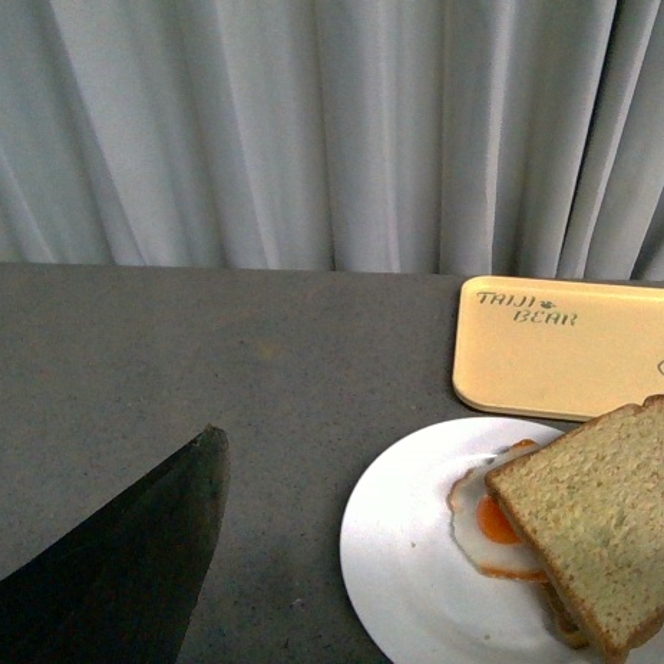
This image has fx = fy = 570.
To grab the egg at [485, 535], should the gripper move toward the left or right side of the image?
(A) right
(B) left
(A)

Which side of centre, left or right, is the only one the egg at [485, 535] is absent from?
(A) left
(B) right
(A)

